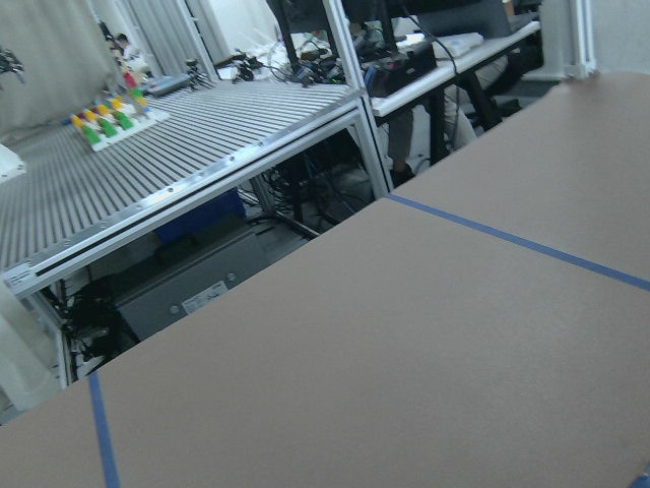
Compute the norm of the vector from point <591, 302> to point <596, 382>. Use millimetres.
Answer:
about 78 mm
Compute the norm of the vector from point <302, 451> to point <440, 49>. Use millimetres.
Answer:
about 1414 mm
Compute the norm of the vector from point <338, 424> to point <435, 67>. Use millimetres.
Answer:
about 1308 mm
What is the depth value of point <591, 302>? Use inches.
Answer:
about 14.1 in
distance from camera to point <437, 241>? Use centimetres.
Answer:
about 49.3 cm
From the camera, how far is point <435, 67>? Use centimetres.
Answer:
about 141.9 cm
